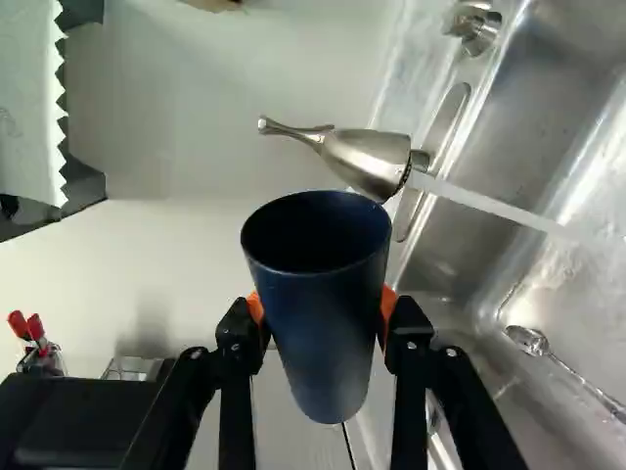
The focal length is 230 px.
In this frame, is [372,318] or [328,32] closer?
[372,318]

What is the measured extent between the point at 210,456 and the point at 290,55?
65.5 centimetres

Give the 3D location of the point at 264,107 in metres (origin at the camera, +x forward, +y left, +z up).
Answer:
(0.406, 0.100, 0.238)

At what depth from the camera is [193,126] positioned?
39.9cm

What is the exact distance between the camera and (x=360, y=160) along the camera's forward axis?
167 mm

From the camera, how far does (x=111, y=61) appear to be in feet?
1.131

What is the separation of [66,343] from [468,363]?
32.17 inches

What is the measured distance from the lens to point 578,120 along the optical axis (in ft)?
1.081

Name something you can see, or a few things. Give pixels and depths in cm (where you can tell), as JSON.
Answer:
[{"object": "dark blue cup", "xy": [318, 332]}, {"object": "faucet", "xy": [367, 160], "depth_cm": 16.3}]

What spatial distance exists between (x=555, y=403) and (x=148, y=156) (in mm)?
747

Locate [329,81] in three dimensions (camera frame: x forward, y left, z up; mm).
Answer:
(408, -12, 283)

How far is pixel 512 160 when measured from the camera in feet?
1.152

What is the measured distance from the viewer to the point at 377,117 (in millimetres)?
428

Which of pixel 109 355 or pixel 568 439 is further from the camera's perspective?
pixel 109 355

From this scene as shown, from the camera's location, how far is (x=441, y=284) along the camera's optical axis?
434 mm

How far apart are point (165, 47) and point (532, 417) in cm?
75.3

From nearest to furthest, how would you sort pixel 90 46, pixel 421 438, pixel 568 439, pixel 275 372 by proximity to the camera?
pixel 421 438, pixel 568 439, pixel 90 46, pixel 275 372

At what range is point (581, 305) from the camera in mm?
334
